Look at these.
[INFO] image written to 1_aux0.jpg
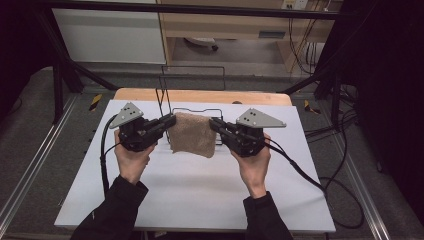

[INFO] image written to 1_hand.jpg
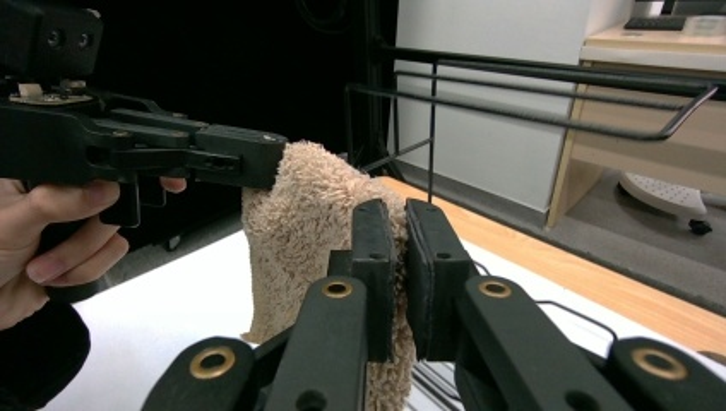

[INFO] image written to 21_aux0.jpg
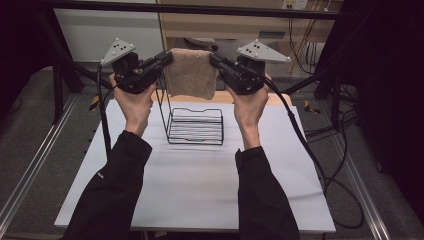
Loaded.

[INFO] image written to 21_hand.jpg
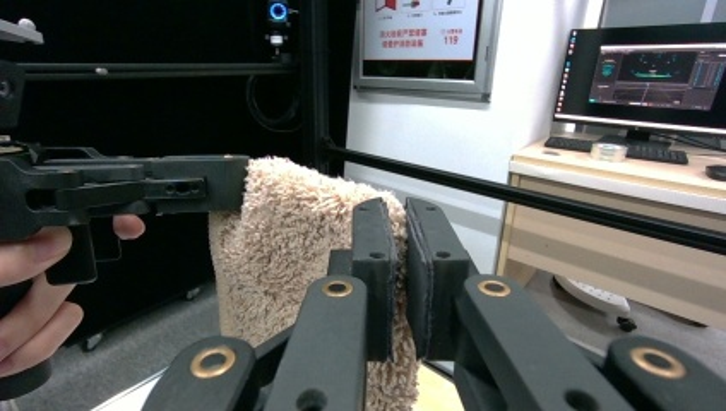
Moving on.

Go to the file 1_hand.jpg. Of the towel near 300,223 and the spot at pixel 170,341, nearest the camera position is the towel near 300,223.
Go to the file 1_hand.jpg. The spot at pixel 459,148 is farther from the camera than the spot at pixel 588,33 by 51.4 centimeters.
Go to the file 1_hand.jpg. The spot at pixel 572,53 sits 118.7 centimeters from the camera.
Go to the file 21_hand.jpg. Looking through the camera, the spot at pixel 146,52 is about 112.8 centimeters away.
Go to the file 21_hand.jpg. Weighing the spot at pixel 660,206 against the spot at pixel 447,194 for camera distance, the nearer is the spot at pixel 660,206.
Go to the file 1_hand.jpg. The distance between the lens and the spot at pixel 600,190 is 174.2 centimeters.
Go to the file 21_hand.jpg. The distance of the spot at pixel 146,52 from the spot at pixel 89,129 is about 28.6 centimeters.
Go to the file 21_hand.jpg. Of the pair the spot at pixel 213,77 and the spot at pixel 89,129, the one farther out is the spot at pixel 213,77.
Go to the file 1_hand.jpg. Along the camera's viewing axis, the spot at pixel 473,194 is 171.8 centimeters out.
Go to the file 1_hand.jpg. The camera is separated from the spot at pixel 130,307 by 45.1 centimeters.
